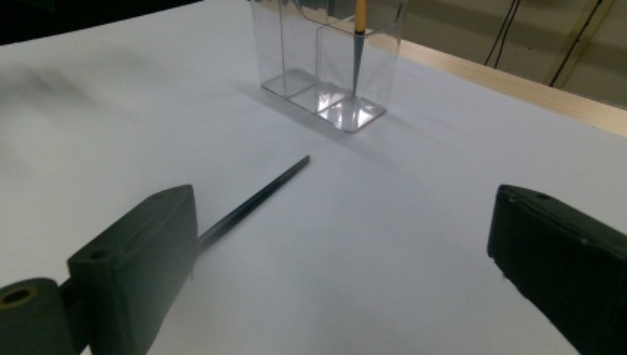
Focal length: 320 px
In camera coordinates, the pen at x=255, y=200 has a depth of 8.7 inches.
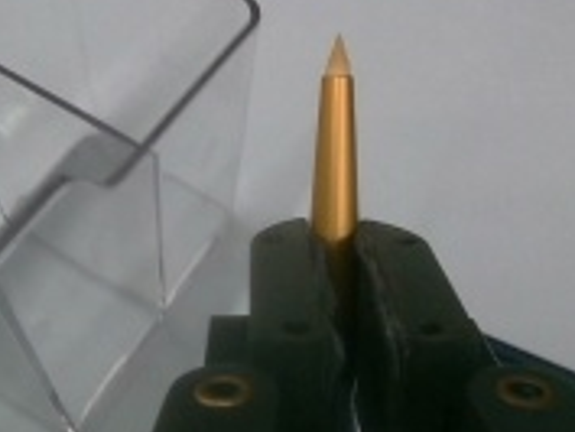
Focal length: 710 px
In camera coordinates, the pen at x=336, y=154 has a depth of 3.5 inches.
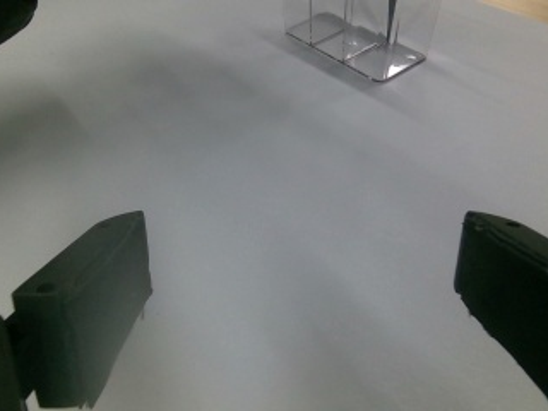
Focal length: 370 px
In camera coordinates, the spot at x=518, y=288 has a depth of 2.9 inches.
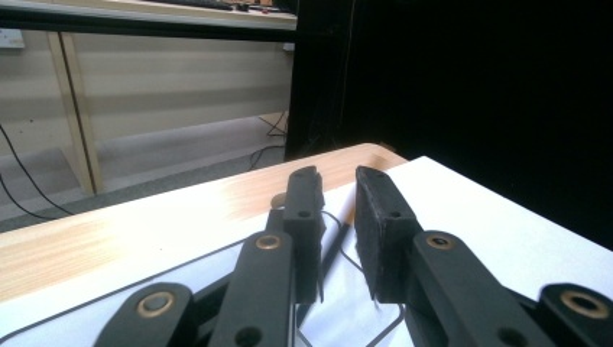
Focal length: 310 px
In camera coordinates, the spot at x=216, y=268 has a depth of 9.4 inches.
